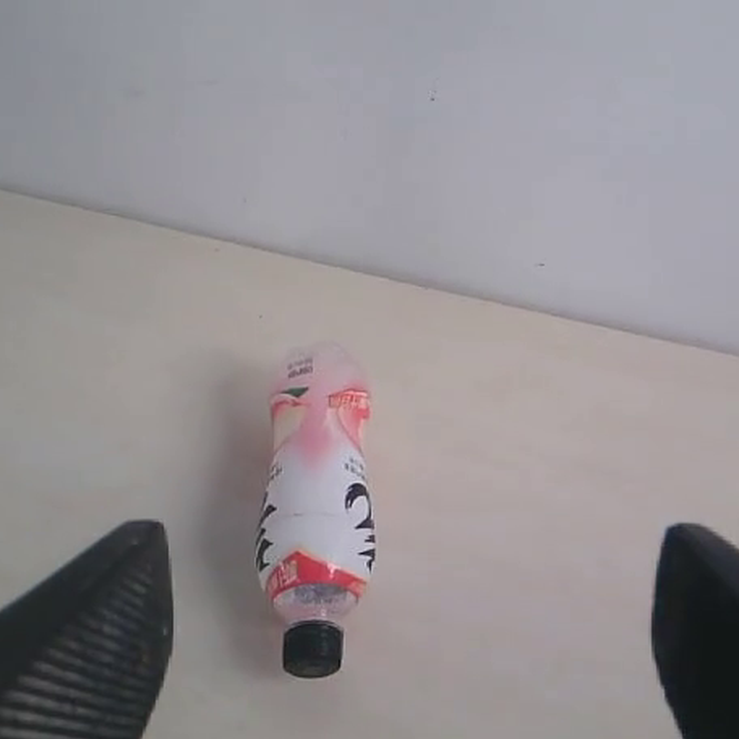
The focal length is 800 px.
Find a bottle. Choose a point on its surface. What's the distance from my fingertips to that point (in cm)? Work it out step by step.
Where the fingertips would meet: at (422, 582), depth: about 12.0 cm
Bottle: at (320, 504), depth: about 44.2 cm
Forward = object depth - fingertip depth = 44.2 - 12.0 = 32.2 cm
Right of the fingertips: about -5.3 cm
Down from the fingertips: about 4.8 cm
Straight-line distance = sqrt(forward^2 + right^2 + down^2) = sqrt(32.2^2 + (-5.3)^2 + 4.8^2) = 33.0 cm
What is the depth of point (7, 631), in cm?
8.4
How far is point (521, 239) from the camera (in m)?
0.604
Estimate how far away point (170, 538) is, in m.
0.497
